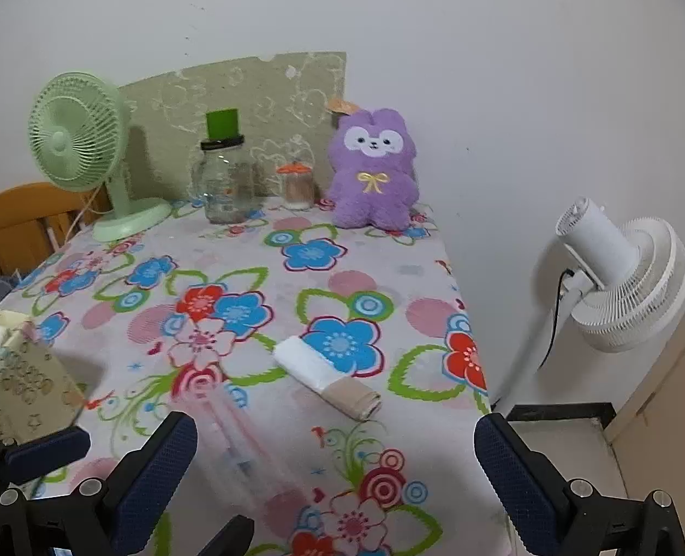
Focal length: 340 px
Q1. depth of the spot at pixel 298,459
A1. About 19.8 centimeters from the camera.

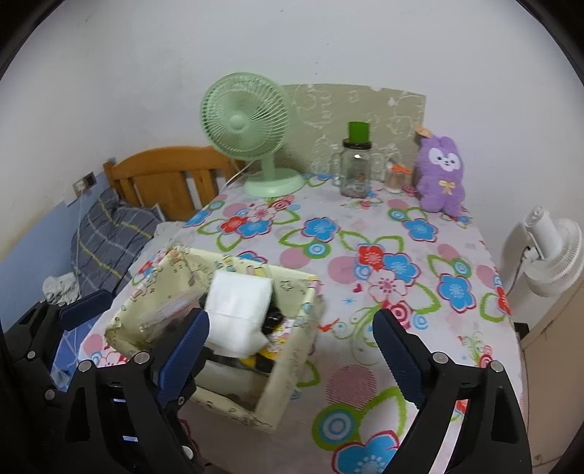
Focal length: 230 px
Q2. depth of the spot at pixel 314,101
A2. About 53.2 centimeters from the camera.

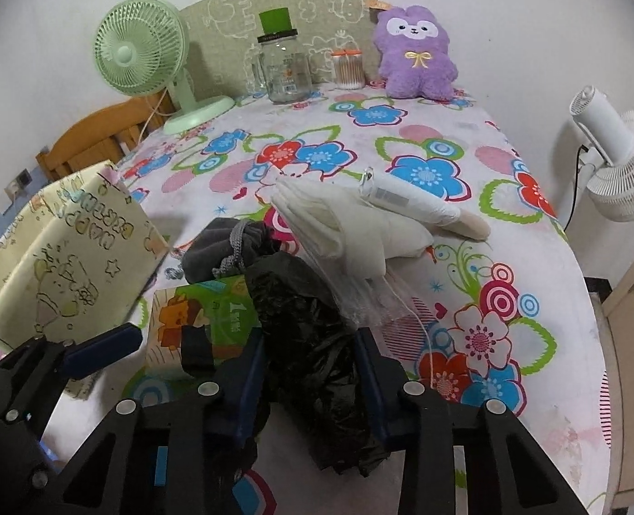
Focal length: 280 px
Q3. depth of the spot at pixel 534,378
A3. About 10.6 centimeters from the camera.

